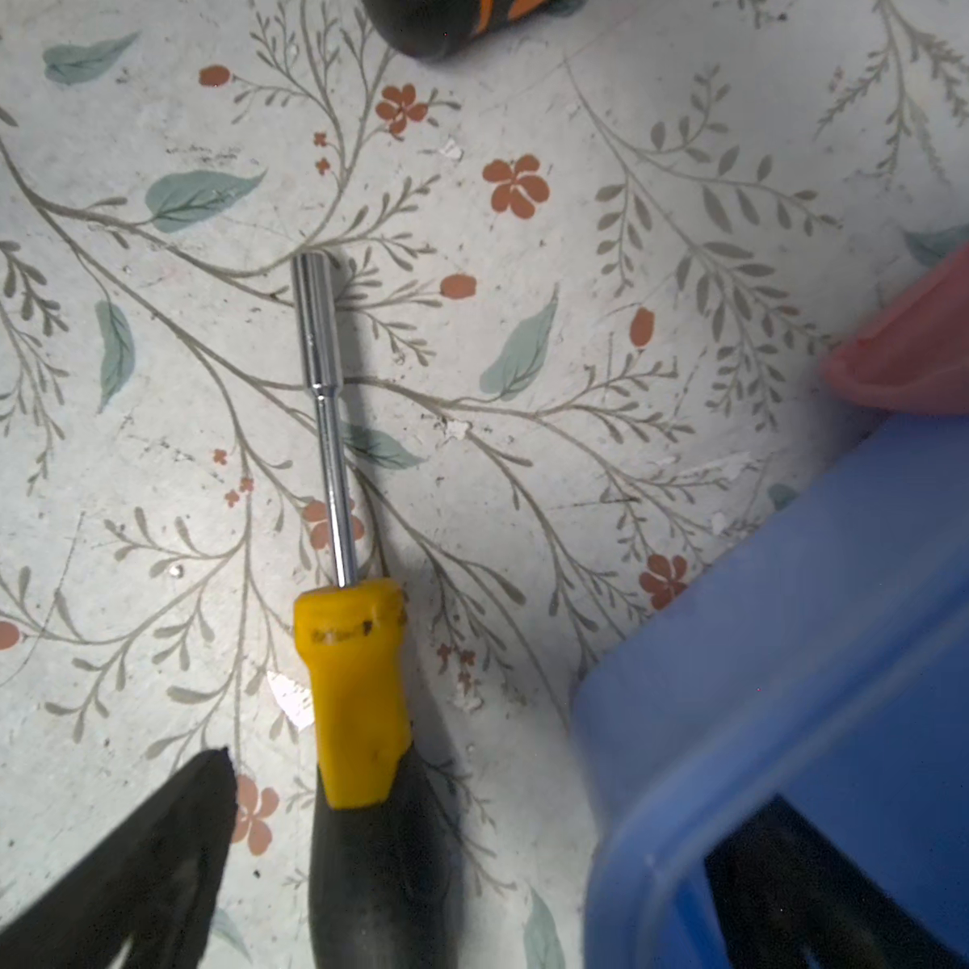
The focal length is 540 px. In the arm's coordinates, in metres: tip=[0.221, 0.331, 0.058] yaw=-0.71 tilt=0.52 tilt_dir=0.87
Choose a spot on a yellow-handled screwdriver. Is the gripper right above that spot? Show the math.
Yellow-handled screwdriver: at (353, 696)
Going straight down, the gripper lands at: (463, 690)
Error right in the picture ≈ -0.024 m
Error up in the picture ≈ 0.006 m
Picture right, in the arm's axes = (cos(yaw), sin(yaw)) = (cos(-0.71), sin(-0.71)) = (0.758, -0.652)
Picture up, in the arm's axes = (-sin(yaw), cos(yaw)) = (0.652, 0.758)
Move = error right * picture right + error up * picture up = -0.024 * (0.758, -0.652) + 0.006 * (0.652, 0.758) = (-0.014, 0.020) m
New position = tip + move = (0.221, 0.331) + (-0.014, 0.020) = (0.207, 0.351) m
Distance to move = sqrt((-0.014)^2 + 0.020^2) = 0.024 m
Lined up (within 0.02 m)? 0.024 >= 0.02, so no
